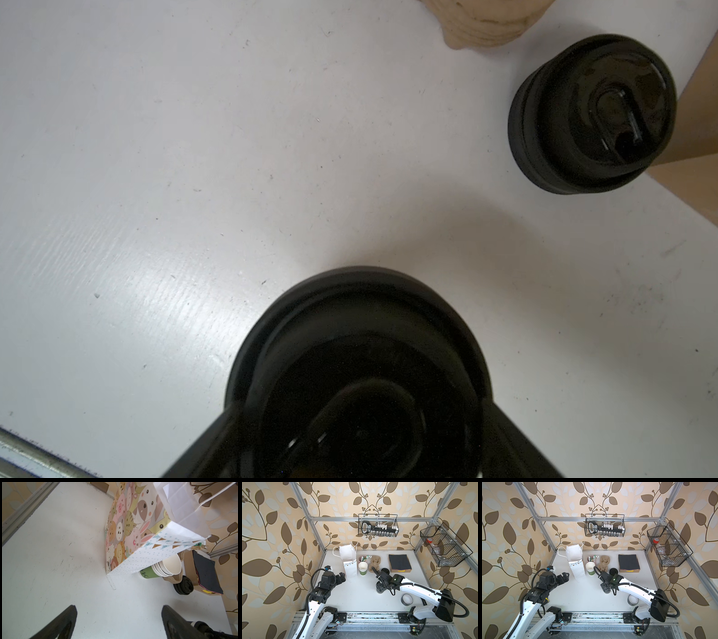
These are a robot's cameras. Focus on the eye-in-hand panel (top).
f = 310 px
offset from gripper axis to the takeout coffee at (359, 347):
Right 0.0 in; up 1.0 in
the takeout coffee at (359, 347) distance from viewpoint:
3.3 in
